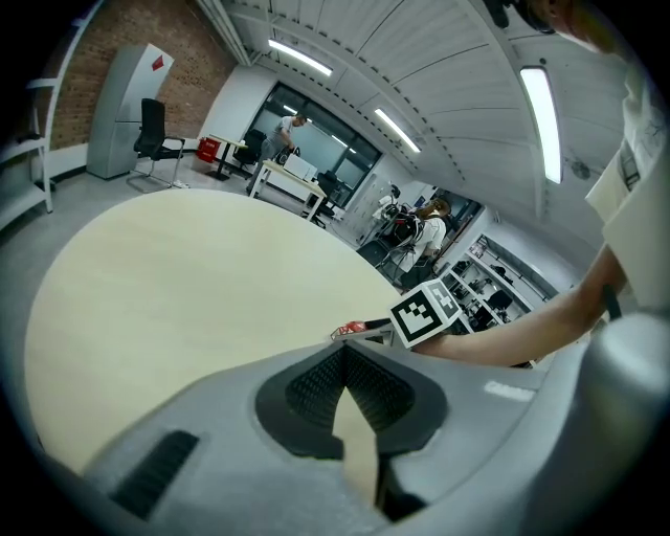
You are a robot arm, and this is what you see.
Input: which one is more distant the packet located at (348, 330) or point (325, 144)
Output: It's point (325, 144).
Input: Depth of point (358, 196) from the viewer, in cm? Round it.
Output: It's about 455 cm away.
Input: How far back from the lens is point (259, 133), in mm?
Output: Close to 2922 mm.
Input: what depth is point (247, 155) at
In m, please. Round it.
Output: Maybe 2.98 m.
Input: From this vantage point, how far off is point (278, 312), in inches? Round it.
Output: Around 11 in.
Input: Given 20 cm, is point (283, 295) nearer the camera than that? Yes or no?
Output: No.
